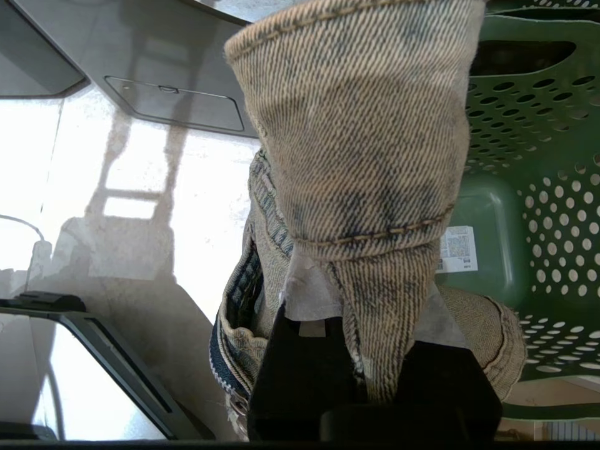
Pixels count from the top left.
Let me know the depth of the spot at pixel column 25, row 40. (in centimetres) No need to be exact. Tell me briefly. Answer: 51 centimetres or so.
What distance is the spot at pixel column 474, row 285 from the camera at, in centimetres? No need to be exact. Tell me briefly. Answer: About 61 centimetres.
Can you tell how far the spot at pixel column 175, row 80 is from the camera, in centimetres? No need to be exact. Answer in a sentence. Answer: The spot at pixel column 175, row 80 sits about 48 centimetres away.
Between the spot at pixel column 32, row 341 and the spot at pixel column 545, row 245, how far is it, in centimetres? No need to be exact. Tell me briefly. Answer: ~61 centimetres
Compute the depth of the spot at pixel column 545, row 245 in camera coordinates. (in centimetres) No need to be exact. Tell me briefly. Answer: About 56 centimetres from the camera.
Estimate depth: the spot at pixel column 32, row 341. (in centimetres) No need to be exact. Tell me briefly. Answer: Close to 35 centimetres.
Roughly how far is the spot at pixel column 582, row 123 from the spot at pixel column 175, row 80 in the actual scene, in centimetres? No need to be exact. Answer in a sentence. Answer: I'd say 47 centimetres.
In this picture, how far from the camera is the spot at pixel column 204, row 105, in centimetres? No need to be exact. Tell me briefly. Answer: Depth: 54 centimetres.
